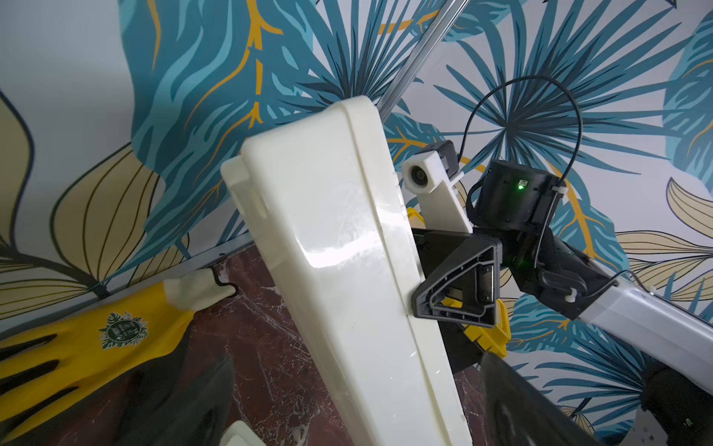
Q: Please say if the yellow glove is on the left or right of the tool.
A: The answer is left.
